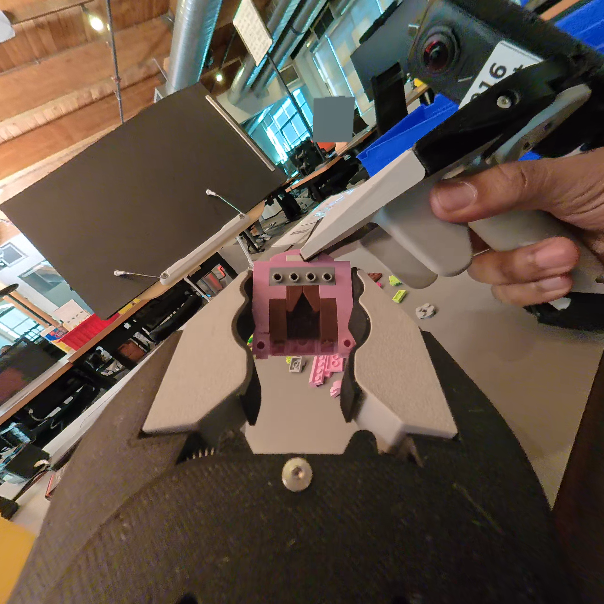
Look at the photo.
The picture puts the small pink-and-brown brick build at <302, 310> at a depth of 0.12 m.
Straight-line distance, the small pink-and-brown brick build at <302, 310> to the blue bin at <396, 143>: 0.42 m.
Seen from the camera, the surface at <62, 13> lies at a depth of 2.75 m.
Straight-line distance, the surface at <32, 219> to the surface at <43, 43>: 4.48 m.
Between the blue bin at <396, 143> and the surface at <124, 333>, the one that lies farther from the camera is the surface at <124, 333>.
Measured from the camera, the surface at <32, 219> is 0.47 m away.
